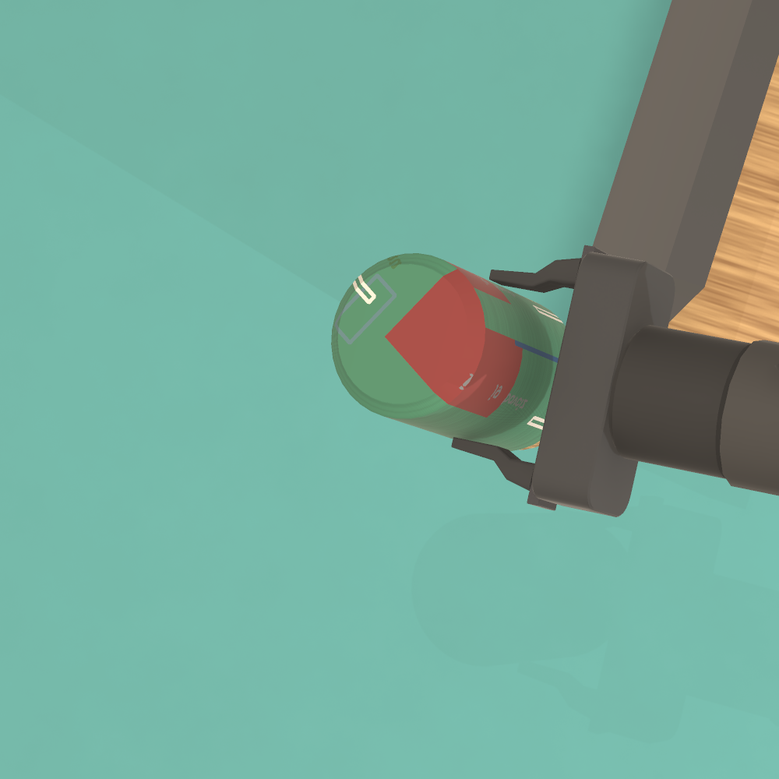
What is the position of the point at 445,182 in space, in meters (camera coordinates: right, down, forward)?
(0.043, -0.159, 2.383)

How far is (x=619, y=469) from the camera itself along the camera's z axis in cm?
139.3

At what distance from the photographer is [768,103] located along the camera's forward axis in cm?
175.6

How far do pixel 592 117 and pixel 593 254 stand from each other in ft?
3.34

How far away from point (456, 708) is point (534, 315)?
38.01 inches

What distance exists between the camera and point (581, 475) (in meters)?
1.37

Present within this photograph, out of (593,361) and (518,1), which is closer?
(593,361)

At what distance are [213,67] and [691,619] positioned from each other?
560 mm

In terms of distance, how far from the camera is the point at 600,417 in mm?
1366

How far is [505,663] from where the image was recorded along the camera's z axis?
7.715ft

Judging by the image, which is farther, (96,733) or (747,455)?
(96,733)

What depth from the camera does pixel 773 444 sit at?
1329 millimetres

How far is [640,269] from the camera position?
137.2 cm

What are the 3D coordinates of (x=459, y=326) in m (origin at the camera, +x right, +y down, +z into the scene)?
(0.030, -0.028, 1.350)

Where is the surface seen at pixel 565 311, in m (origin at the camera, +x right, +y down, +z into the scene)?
(0.135, -0.060, 2.376)

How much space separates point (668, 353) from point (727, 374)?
0.03 metres

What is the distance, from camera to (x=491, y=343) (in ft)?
4.46

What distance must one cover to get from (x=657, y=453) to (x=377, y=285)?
0.14m

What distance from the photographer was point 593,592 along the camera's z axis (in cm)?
235.7

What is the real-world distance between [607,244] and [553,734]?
417 mm
